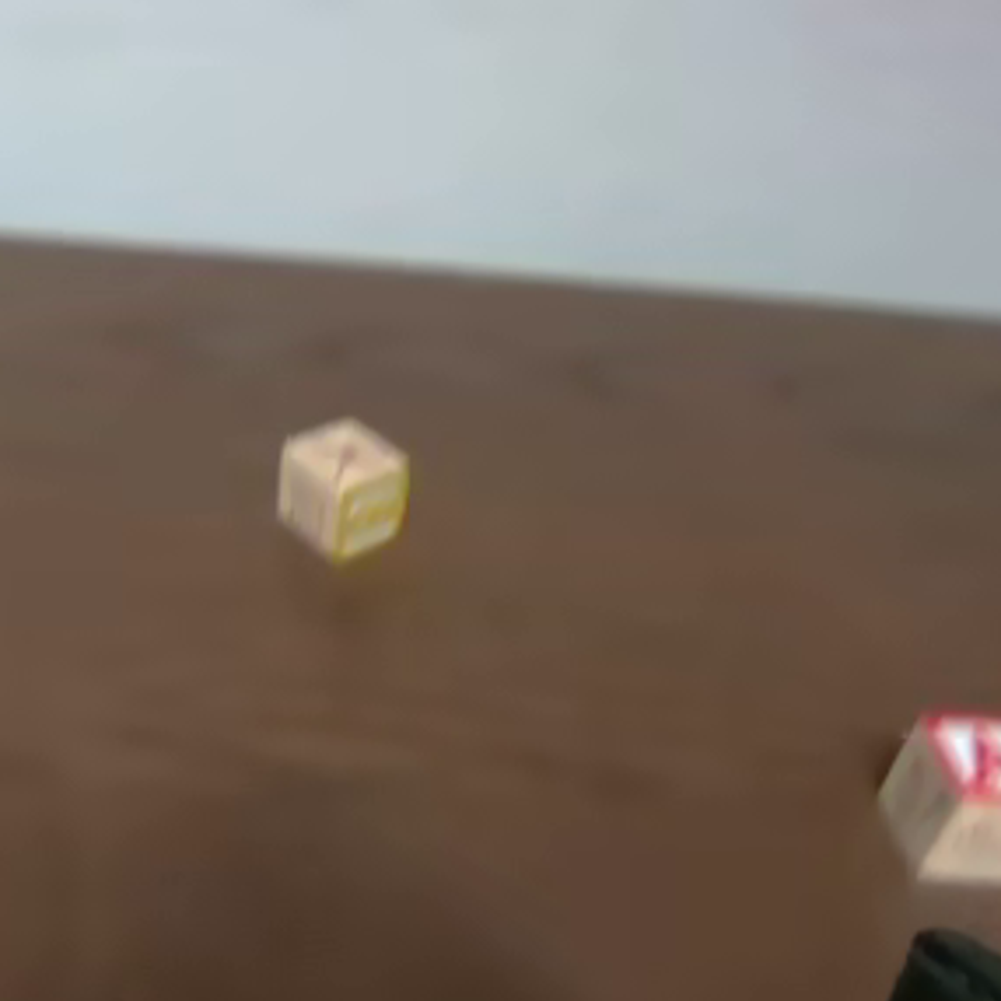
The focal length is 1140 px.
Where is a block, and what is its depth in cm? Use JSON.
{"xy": [341, 484], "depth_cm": 35.5}
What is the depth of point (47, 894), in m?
0.260
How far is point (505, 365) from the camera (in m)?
0.498
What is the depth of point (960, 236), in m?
0.590
